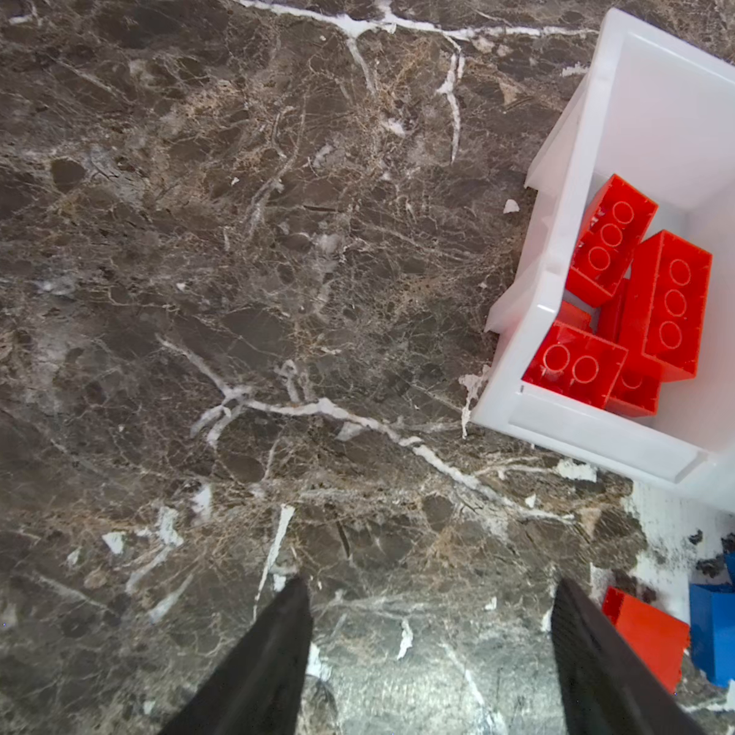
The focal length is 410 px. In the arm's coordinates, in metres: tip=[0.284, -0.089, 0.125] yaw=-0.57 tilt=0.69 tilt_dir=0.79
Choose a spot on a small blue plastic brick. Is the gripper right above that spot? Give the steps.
Small blue plastic brick: at (727, 616)
Going straight down, the gripper lands at: (384, 526)
Gap right in the picture ≈ 0.176 m
Gap up in the picture ≈ -0.044 m
Picture right, in the arm's axes = (cos(yaw), sin(yaw)) = (cos(-0.57), sin(-0.57)) = (0.842, -0.540)
Picture up, in the arm's axes = (-sin(yaw), cos(yaw)) = (0.540, 0.842)
Move = gap right × picture right + gap up × picture up = 0.176 × (0.842, -0.540) + (-0.044) × (0.540, 0.842) = (0.124, -0.132) m
New position = tip + move = (0.284, -0.089) + (0.124, -0.132) = (0.408, -0.221) m
Length of the move = √(0.124² + (-0.132)²) = 0.181 m
Lined up (within 0.02 m)? 0.181 ≥ 0.02, so no
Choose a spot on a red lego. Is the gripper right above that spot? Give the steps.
Red lego: at (621, 212)
Going straight down, the gripper lands at: (384, 526)
Gap right in the picture ≈ 0.129 m
Gap up in the picture ≈ 0.158 m
Picture right, in the arm's axes = (cos(yaw), sin(yaw)) = (cos(-0.57), sin(-0.57)) = (0.842, -0.540)
Picture up, in the arm's axes = (-sin(yaw), cos(yaw)) = (0.540, 0.842)
Move = gap right × picture right + gap up × picture up = 0.129 × (0.842, -0.540) + 0.158 × (0.540, 0.842) = (0.194, 0.063) m
New position = tip + move = (0.284, -0.089) + (0.194, 0.063) = (0.478, -0.026) m
Length of the move = √(0.194² + 0.063²) = 0.204 m
Lined up (within 0.02 m)? 0.204 ≥ 0.02, so no
